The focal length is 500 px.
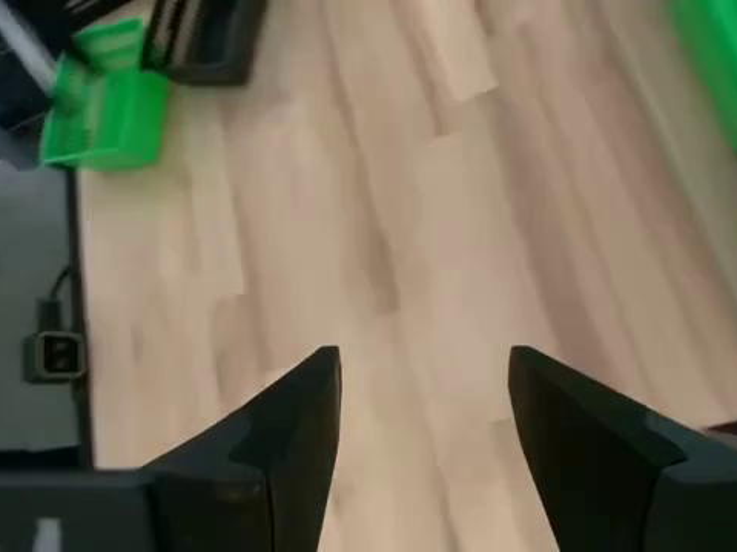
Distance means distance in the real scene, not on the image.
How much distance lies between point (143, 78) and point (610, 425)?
0.577 meters

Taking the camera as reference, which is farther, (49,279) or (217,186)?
(49,279)

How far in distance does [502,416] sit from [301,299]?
19.9cm

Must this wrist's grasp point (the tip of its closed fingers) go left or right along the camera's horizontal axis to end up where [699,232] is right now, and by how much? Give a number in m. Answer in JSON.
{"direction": "right", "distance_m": 0.140}

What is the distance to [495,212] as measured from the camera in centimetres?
40.8

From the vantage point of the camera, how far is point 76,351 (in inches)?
20.15

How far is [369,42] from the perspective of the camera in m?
0.488

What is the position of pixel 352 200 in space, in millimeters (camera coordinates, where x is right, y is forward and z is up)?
(-14, 457, 69)

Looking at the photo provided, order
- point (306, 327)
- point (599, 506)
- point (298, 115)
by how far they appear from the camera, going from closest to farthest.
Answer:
1. point (599, 506)
2. point (306, 327)
3. point (298, 115)

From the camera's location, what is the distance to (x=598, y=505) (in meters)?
0.071

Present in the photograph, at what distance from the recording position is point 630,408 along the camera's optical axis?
0.074m

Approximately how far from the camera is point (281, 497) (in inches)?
2.46

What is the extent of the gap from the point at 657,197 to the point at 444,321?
0.613 feet

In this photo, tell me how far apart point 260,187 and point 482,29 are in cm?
25.4

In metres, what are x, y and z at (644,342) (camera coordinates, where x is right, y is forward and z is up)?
(0.198, 0.349, -0.048)

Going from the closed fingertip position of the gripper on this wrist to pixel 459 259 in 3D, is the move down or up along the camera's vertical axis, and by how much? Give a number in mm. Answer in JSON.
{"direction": "up", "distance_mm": 33}

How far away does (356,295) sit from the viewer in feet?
1.426

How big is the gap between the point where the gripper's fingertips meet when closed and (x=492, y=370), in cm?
29.0

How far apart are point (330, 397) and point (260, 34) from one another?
541 millimetres

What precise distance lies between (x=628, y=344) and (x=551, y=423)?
312 millimetres

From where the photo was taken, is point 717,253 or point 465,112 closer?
point 717,253

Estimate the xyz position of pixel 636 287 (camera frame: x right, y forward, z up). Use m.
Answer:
(0.197, 0.359, -0.008)

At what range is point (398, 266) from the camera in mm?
427

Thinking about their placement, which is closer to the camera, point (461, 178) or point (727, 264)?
point (727, 264)

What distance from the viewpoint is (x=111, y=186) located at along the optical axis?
1.858 ft

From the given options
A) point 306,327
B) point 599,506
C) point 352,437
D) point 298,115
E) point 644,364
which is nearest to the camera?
point 599,506

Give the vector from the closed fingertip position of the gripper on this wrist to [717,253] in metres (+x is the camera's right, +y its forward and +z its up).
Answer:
(0.142, 0.108, 0.029)
